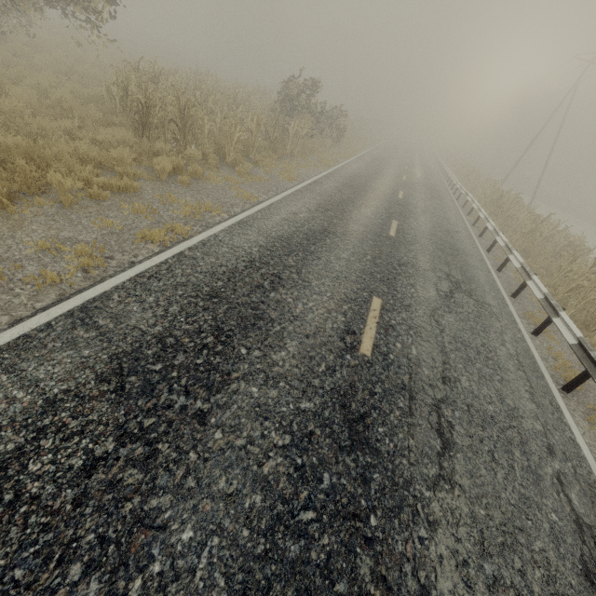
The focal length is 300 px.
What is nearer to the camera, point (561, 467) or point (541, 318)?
point (561, 467)

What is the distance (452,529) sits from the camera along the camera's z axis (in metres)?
2.85

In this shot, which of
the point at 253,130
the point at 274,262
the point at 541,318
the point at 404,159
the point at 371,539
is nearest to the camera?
the point at 371,539

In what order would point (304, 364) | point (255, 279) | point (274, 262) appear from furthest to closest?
point (274, 262) > point (255, 279) > point (304, 364)

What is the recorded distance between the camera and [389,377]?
166 inches

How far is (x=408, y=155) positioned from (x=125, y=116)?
101ft

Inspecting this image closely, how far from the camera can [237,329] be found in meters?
4.07

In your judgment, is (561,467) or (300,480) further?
(561,467)

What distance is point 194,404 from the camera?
3.03 meters

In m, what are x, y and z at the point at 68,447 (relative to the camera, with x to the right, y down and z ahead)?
(-1.88, 1.22, 2.44)

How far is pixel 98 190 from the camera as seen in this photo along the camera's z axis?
6.36 meters

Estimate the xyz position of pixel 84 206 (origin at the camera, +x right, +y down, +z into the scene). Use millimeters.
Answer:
(-4099, -1759, 5715)

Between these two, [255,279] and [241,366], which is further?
[255,279]

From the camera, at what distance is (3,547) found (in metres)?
1.91

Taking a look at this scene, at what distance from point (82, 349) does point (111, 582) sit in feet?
6.92

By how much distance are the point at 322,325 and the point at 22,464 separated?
11.7 feet

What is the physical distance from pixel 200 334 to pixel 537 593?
4.19 m

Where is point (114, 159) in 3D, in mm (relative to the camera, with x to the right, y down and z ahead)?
(-4762, -3580, 7715)

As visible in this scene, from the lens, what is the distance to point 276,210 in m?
8.10

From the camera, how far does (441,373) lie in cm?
467

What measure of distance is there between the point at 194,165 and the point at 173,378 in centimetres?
741

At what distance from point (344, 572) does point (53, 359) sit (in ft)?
10.8
